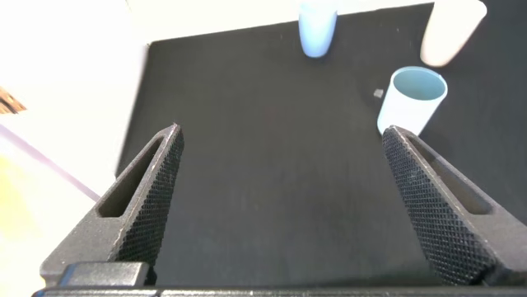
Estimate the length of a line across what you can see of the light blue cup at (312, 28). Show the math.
True size: about 6.9 cm
Edges: (299, 28), (334, 28)
Size in the image = 334 - 299 = 35 px
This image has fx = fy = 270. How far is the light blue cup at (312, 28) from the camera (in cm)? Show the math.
Distance from the camera = focal length * true size / size in the image = 270 * 6.9 / 35 = 53.2 cm
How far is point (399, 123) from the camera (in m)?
0.383
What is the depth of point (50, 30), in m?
0.378
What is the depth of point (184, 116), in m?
0.512
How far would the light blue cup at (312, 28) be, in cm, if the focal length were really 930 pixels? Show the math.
Distance from the camera = focal length * true size / size in the image = 930 * 6.9 / 35 = 183.3 cm
